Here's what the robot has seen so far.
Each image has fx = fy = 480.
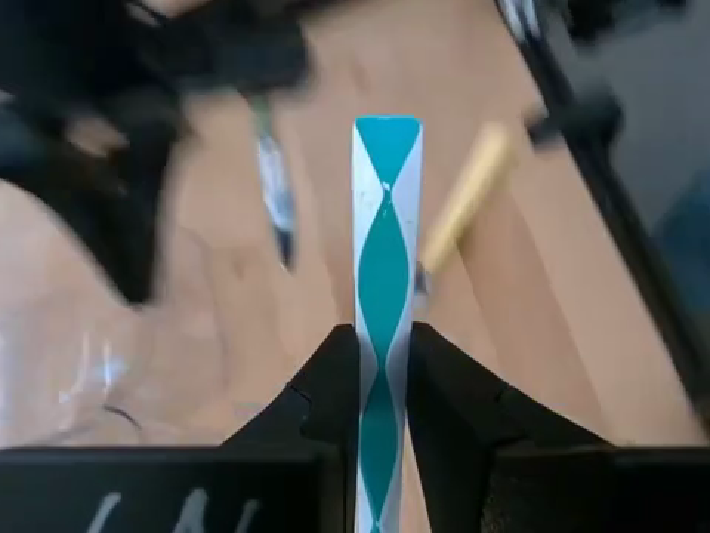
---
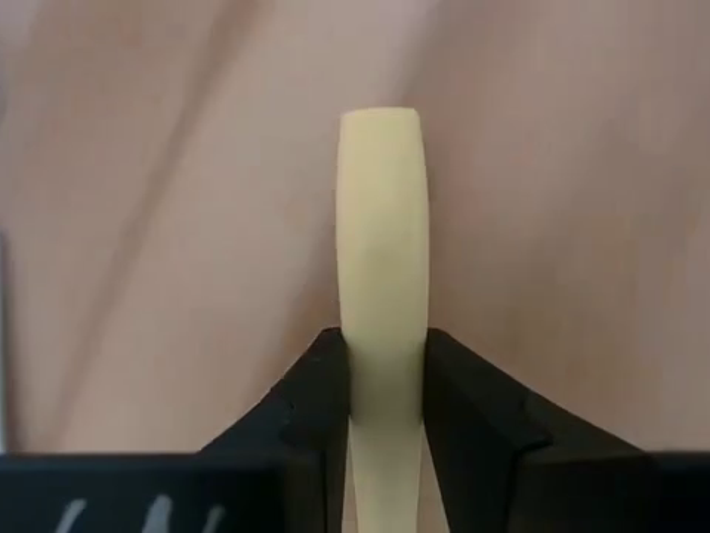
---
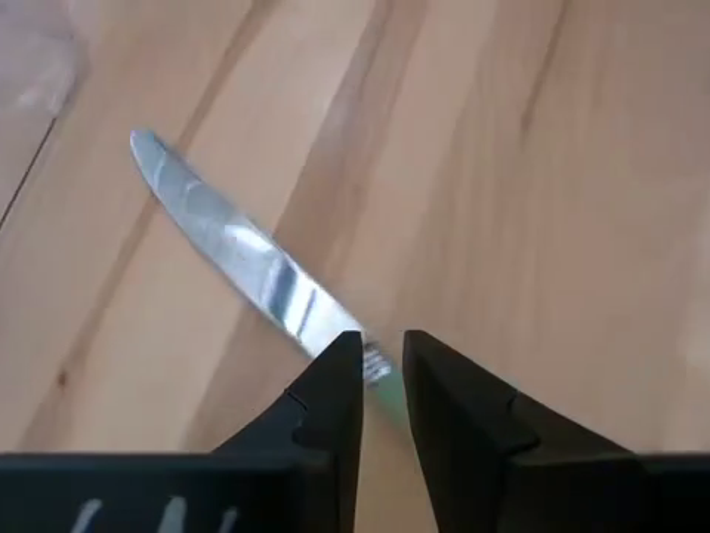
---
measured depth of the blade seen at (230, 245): 146 millimetres
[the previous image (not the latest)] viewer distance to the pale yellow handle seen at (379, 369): 94 millimetres
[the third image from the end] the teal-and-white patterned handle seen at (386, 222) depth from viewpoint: 89 millimetres
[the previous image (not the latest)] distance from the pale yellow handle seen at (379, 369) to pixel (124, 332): 63 millimetres
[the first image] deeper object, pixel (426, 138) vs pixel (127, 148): pixel (426, 138)
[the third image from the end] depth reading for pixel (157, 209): 194 millimetres
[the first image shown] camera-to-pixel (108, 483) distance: 34 millimetres
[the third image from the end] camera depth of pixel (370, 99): 408 millimetres
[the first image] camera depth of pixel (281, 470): 34 millimetres
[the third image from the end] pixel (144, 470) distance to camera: 34 millimetres
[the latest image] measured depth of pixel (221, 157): 159 millimetres
